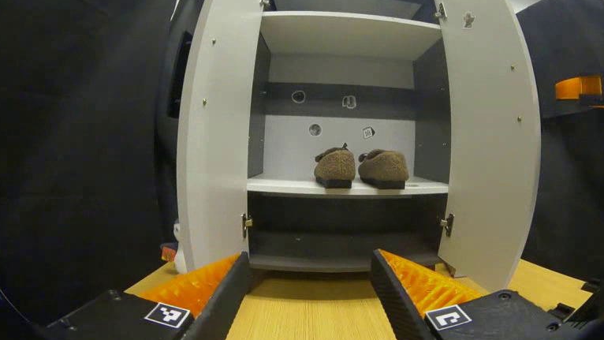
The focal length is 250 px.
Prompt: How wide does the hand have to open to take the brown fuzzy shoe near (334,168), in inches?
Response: about 3.2 in

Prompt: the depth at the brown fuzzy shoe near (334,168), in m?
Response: about 0.481 m

